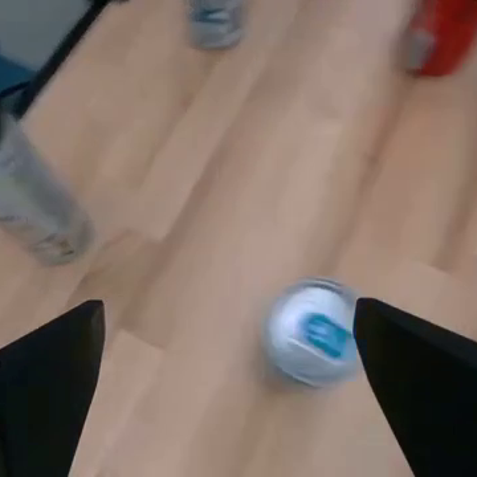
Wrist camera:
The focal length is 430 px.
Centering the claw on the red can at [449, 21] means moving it 20 cm to the right and 10 cm up.
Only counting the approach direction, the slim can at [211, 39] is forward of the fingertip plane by 37 cm.
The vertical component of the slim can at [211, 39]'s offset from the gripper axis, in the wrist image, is 9 cm up.
